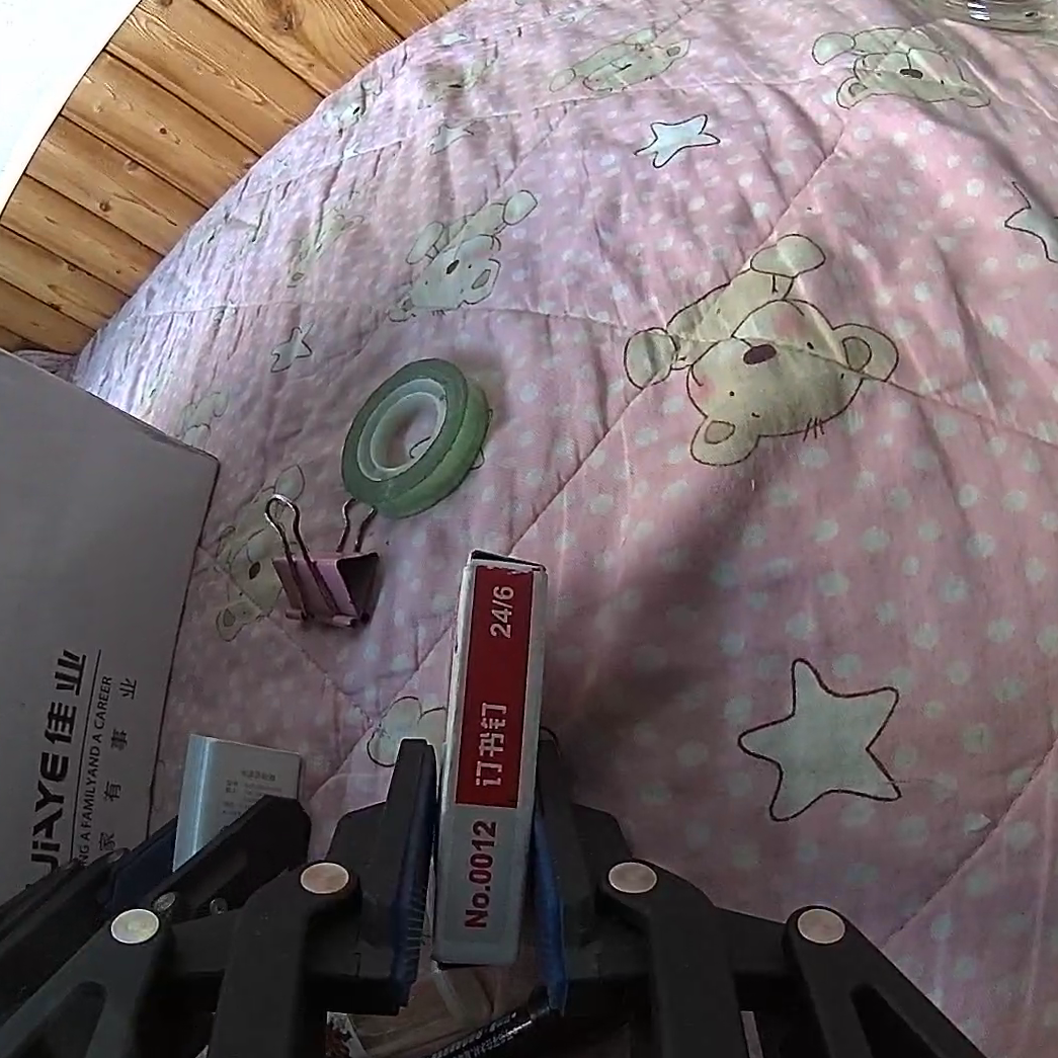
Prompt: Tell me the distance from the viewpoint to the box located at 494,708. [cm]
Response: 10.2 cm.

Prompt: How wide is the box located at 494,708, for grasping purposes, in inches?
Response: It measures about 0.6 in.

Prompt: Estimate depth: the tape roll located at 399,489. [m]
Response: Somewhere near 0.169 m.

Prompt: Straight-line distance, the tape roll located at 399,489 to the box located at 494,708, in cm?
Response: They're about 8.6 cm apart.

